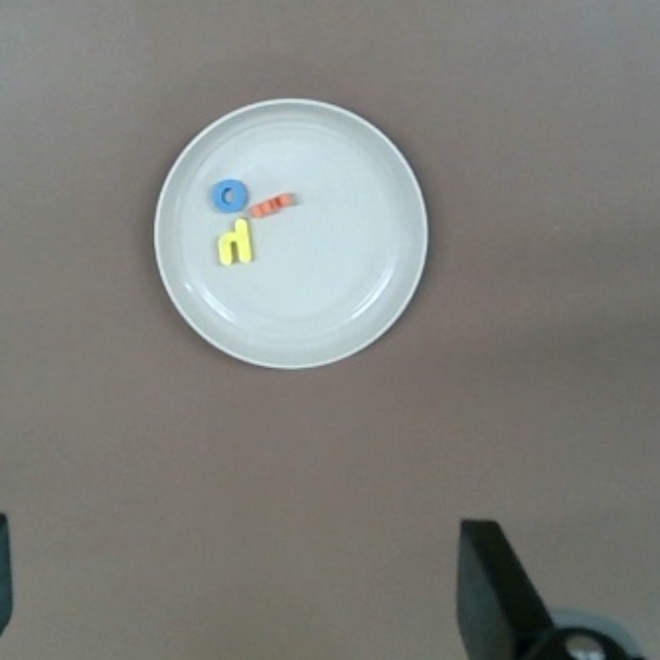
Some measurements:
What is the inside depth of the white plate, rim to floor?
0.6 inches

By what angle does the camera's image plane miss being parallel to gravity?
74 degrees

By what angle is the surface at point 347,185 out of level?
3 degrees

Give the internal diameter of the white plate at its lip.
7.4 inches

